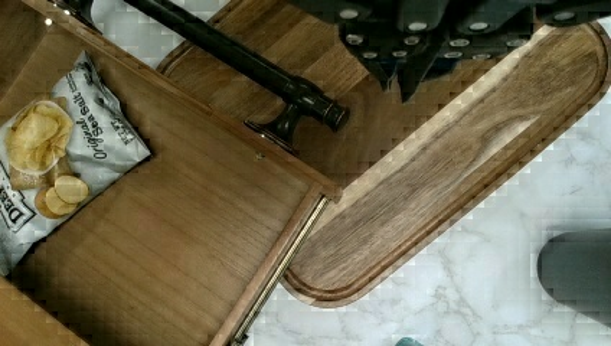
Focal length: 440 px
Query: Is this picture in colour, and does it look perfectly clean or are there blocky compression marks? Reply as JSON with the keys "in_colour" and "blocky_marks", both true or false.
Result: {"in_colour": true, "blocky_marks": true}
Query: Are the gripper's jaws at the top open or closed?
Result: The gripper looks closed or nearly closed, with its tips close together.
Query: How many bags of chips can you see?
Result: Just one
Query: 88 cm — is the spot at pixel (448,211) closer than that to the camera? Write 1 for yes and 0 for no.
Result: 1
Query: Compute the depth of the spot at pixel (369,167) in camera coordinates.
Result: It's about 43.6 cm away.
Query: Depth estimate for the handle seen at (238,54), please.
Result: Roughly 38.5 cm.
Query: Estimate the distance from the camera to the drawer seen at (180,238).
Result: Depth: 42.8 cm.
